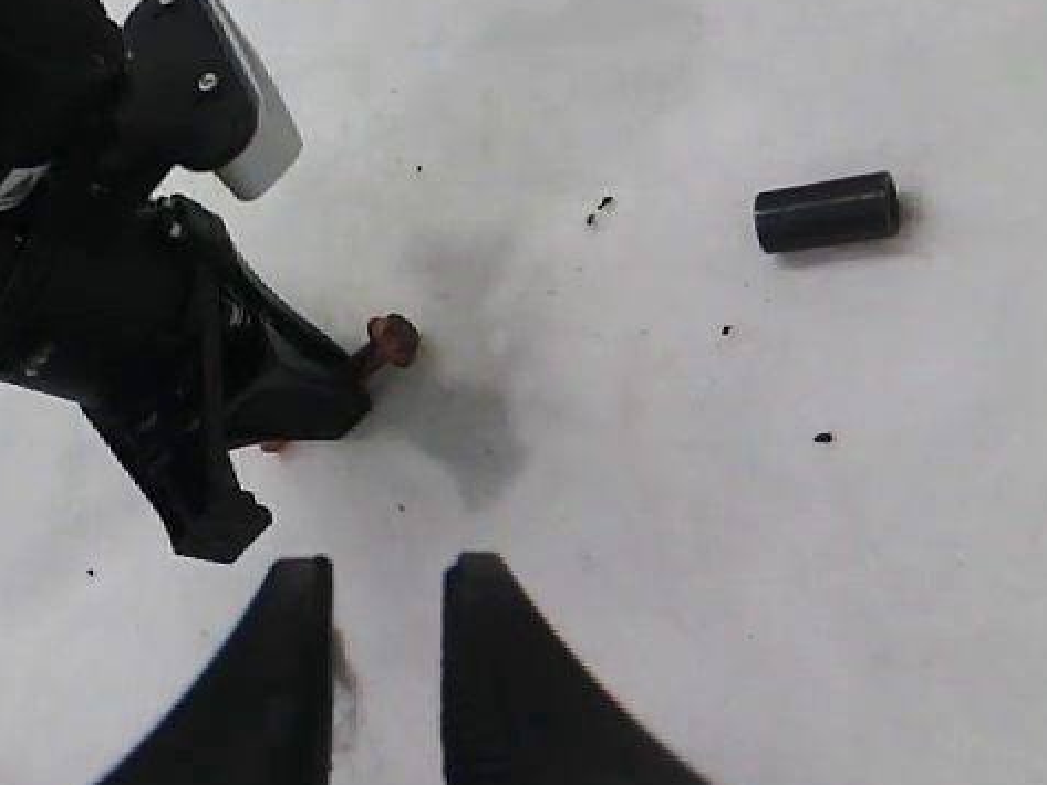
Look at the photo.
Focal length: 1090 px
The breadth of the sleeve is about 1.7cm.
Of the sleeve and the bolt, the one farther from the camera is the bolt.
